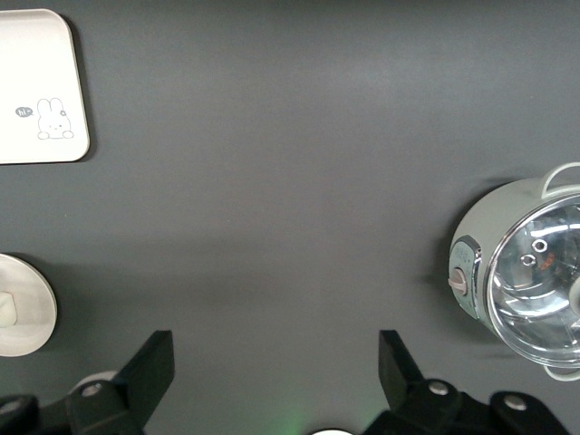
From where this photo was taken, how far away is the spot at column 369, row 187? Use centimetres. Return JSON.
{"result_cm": 56.1}
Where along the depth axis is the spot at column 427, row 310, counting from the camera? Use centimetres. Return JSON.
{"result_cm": 60.6}
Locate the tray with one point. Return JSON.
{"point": [37, 91]}
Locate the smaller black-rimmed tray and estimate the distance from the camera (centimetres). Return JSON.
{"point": null, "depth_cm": null}
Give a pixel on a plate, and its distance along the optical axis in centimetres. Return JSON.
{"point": [32, 309], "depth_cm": 62.6}
